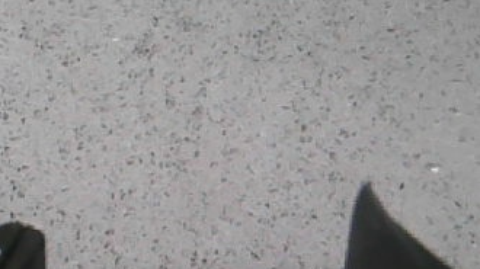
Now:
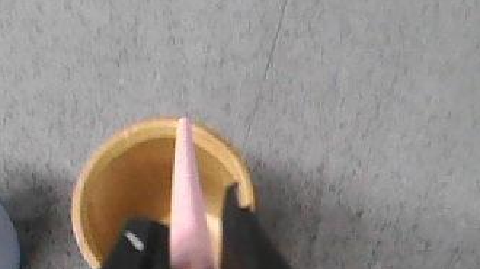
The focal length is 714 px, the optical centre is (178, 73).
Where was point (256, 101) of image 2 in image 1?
out of view
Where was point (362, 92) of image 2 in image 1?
out of view
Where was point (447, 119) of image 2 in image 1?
out of view
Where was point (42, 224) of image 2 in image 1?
out of view
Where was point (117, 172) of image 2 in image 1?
out of view
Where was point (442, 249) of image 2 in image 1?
out of view
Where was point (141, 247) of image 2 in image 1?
on the gripper
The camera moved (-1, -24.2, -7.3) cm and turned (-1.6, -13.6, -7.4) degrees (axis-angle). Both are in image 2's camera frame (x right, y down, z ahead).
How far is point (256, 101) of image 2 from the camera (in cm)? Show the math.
Match in image 1: out of view, so can't triangulate
Depth by eye ≈ 47.7 cm
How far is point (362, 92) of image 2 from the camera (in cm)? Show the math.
Match in image 1: out of view, so can't triangulate
Depth by eye ≈ 47.1 cm
